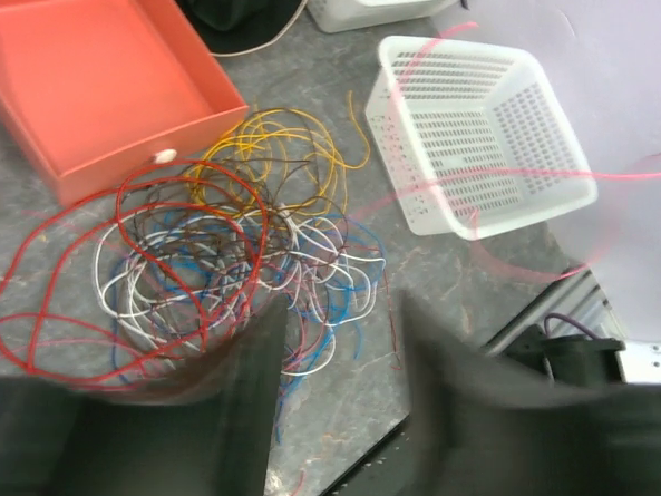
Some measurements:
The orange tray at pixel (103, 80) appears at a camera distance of 42.7 cm.
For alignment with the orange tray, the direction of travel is left.
